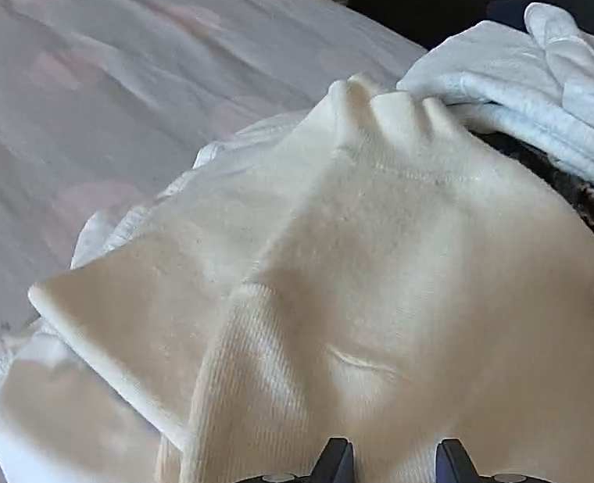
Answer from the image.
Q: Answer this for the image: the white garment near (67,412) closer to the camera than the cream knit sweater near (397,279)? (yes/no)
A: yes
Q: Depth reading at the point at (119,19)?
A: roughly 19.6 in
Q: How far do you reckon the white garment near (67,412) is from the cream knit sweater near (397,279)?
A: roughly 4.6 in
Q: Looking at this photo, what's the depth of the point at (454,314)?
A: roughly 7.3 in
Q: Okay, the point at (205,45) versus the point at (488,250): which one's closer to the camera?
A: the point at (488,250)
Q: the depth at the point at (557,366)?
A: roughly 7.1 in
